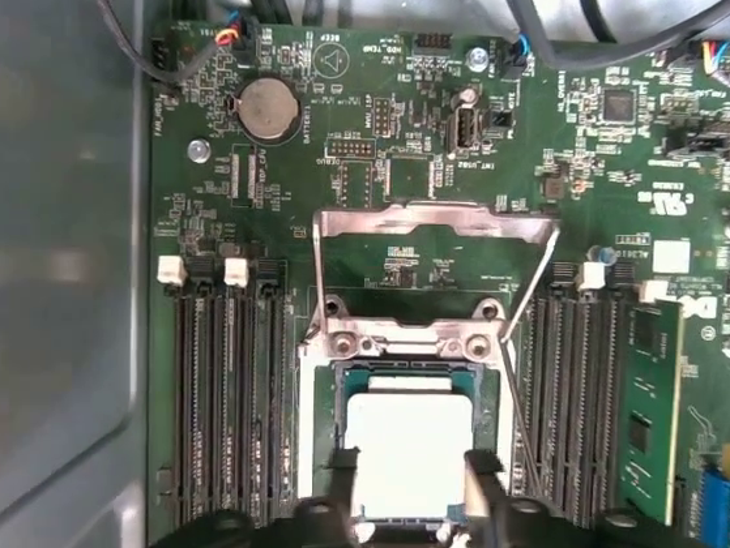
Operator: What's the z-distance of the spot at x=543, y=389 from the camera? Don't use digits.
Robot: One hundred eighty-four millimetres.
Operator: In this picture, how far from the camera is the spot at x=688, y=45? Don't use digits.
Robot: One hundred seventy millimetres.
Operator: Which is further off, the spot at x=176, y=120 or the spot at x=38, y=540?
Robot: The spot at x=176, y=120.
